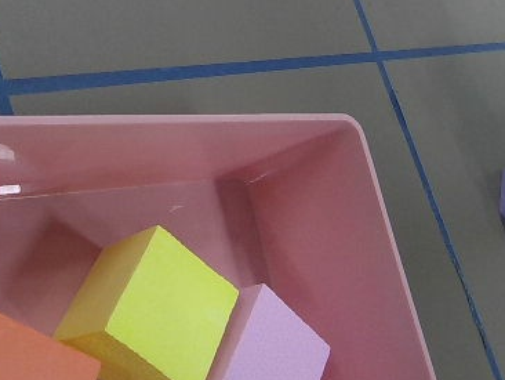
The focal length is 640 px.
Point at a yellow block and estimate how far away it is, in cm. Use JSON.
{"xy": [149, 311], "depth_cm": 31.1}
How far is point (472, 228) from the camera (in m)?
0.64
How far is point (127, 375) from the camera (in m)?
0.32
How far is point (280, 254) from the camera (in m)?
0.44
